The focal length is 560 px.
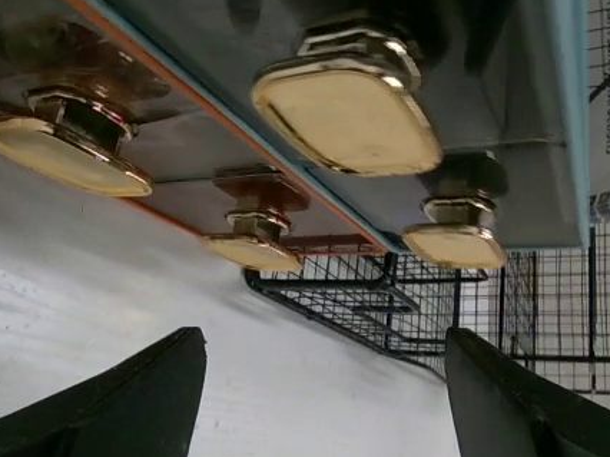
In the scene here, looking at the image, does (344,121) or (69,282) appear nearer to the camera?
(344,121)

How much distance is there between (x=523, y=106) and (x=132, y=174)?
9.0cm

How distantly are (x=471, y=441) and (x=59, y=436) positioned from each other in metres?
0.078

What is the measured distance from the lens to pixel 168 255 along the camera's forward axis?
0.727 feet

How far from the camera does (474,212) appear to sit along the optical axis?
6.22 inches

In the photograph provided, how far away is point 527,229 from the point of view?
0.178 m

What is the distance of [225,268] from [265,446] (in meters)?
0.093

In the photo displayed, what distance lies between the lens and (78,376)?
0.181 metres

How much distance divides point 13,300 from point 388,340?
302 mm

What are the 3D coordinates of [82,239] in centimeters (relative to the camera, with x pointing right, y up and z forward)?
(-7.2, -0.4, 18.7)

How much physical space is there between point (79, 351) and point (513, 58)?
15.4cm

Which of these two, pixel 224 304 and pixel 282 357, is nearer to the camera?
pixel 224 304

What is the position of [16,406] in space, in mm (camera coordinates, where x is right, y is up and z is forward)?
(-83, -51, 162)

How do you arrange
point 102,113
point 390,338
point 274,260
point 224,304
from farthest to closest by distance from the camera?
1. point 390,338
2. point 224,304
3. point 274,260
4. point 102,113

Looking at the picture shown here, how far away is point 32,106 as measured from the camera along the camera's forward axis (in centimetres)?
13.5

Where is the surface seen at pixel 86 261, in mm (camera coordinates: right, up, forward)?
(-71, -11, 188)

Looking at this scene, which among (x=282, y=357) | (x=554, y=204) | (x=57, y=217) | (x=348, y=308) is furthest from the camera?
(x=348, y=308)

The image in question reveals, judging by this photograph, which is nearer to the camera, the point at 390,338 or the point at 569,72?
the point at 569,72

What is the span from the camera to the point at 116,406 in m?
0.092

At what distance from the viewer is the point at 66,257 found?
0.182m

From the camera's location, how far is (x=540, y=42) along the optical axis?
0.303 ft

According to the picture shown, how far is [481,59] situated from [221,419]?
196 mm

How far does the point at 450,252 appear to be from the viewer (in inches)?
6.71
